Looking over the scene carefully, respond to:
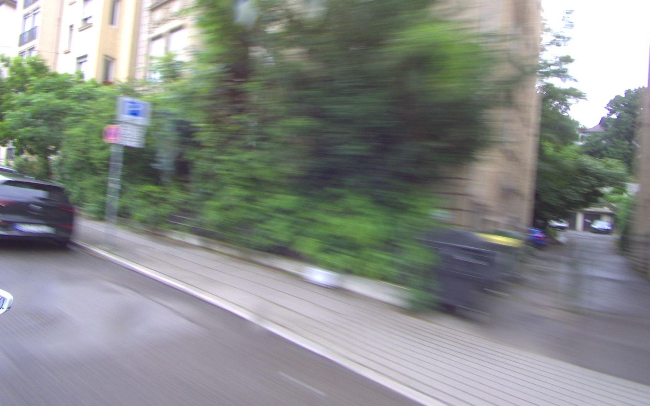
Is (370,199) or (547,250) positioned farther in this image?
(547,250)

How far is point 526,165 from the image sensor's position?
1806 cm

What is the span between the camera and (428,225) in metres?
6.01

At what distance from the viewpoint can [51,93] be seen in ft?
45.6

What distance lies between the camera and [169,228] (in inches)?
395

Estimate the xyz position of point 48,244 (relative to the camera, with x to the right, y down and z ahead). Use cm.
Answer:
(-648, 72, 780)

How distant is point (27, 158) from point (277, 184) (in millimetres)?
23718

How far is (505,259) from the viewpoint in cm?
758

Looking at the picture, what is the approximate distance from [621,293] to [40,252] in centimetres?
1471

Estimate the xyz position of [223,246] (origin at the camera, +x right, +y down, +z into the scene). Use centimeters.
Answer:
(-264, 85, 855)

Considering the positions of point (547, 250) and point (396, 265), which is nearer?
point (396, 265)

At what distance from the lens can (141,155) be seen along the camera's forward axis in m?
11.3

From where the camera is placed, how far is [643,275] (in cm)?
1408

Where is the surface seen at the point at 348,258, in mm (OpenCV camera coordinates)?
(419, 843, 6271)

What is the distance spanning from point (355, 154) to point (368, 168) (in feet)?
2.14

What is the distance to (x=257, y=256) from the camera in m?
7.81

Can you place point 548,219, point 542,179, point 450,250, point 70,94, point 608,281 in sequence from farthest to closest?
1. point 542,179
2. point 548,219
3. point 70,94
4. point 608,281
5. point 450,250

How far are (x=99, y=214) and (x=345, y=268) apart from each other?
34.7 feet

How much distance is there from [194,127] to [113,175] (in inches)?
232

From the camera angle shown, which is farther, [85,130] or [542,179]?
[542,179]

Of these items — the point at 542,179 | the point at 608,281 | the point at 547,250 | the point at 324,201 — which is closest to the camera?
the point at 324,201

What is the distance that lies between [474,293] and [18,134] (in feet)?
63.9

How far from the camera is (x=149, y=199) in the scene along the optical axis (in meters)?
11.1
